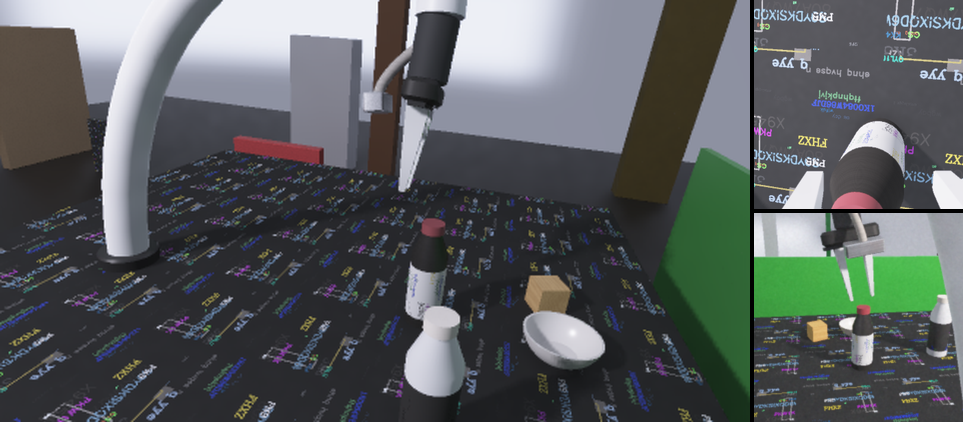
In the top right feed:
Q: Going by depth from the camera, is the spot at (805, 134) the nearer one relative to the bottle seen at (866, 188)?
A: No
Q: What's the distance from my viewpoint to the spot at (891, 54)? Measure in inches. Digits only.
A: 10.6
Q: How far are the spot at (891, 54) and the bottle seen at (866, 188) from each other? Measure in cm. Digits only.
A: 14.9
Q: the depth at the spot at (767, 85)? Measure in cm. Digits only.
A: 29.5
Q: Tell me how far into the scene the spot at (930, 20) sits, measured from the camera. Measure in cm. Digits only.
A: 25.8
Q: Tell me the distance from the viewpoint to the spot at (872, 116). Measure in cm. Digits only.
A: 28.3
